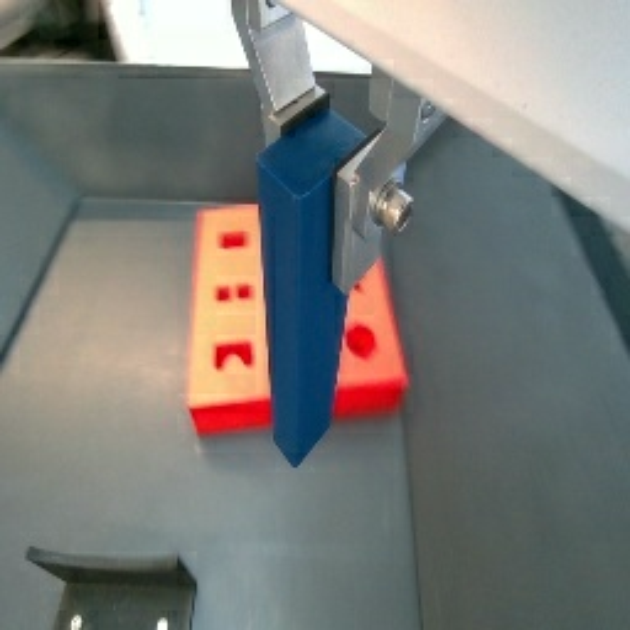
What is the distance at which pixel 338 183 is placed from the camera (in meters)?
0.12

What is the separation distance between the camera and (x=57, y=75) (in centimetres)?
52.8

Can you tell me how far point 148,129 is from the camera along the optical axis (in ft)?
1.84

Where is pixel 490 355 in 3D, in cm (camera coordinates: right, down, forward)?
(18.0, 3.0, 37.5)

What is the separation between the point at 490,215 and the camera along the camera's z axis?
1.427 ft

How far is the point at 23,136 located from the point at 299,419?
0.61m

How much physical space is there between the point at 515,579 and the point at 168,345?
40.4 cm

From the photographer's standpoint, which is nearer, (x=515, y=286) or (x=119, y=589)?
(x=119, y=589)

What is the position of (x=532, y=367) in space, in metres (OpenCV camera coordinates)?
(0.201, 0.035, 0.340)

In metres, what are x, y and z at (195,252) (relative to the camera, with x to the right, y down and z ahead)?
(-0.163, -0.068, 0.558)

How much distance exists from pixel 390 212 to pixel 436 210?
43.2 centimetres

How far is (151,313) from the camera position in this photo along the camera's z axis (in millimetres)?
504

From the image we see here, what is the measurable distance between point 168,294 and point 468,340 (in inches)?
14.95

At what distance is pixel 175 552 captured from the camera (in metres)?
0.37

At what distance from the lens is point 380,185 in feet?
0.37

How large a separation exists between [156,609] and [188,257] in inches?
13.33

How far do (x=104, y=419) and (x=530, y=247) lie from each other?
47.8cm

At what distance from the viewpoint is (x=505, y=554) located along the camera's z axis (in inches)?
12.02

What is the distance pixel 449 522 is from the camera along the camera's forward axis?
352 mm

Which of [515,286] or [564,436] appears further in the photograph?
[515,286]

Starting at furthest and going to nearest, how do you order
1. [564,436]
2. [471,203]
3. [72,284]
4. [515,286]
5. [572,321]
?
[72,284]
[471,203]
[515,286]
[572,321]
[564,436]

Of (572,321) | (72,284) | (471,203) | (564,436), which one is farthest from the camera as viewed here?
(72,284)

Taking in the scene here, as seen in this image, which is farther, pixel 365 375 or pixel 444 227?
pixel 444 227
